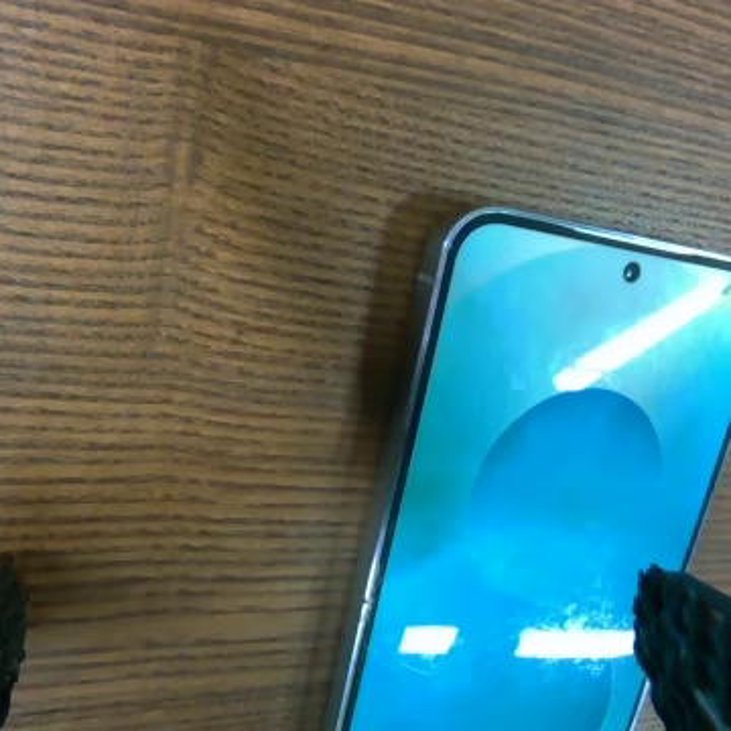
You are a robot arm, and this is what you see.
The approach-axis offset between the TCP and the phone at [591, 334] is 0.031 m.
Lining my fingers up with the phone at [591, 334] takes a sideways move of 0.043 m right.
In the camera picture, the jaws need to travel toward the phone at [591, 334] by going up.
